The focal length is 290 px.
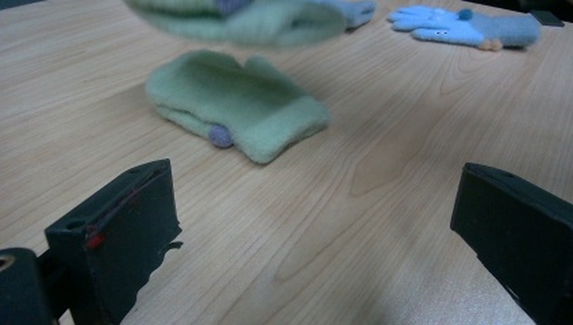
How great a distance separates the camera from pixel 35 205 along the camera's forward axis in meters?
0.148

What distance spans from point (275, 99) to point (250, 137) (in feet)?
0.112

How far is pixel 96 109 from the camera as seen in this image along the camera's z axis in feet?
0.680

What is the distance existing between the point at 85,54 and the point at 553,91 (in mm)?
401

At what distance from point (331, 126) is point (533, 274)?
14.1 cm

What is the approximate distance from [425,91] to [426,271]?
15.3 centimetres

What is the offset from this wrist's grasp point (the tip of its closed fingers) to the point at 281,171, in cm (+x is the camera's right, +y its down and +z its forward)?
(-1.3, -0.1, 5.4)

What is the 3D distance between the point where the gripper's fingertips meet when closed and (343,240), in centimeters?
4.1

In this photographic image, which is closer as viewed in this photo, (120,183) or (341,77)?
(120,183)

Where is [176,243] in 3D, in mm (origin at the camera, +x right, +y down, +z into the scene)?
(-49, 37, 132)

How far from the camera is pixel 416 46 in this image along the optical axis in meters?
0.286

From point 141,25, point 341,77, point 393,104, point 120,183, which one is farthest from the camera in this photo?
point 141,25

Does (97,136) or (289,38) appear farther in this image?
(97,136)

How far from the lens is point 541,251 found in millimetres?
64

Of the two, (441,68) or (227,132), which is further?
(441,68)

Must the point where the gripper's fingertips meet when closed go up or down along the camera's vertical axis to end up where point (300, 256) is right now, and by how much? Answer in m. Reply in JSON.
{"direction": "down", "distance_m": 0.035}

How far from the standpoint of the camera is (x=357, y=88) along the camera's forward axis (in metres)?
0.231

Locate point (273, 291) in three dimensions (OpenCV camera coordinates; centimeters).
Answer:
(-0.5, 5.3, 11.9)

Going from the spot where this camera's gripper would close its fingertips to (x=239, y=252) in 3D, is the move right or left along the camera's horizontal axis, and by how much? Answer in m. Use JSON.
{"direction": "left", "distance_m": 0.031}

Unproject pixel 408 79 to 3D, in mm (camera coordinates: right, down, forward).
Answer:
(103, -69, 242)

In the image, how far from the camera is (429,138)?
0.188 meters

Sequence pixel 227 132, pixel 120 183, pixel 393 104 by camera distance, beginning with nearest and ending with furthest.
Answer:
1. pixel 120 183
2. pixel 227 132
3. pixel 393 104

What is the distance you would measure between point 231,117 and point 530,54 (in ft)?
0.962

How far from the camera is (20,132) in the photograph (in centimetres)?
18.9

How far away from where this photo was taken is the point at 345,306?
11.5cm

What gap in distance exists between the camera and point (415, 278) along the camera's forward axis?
0.123 metres
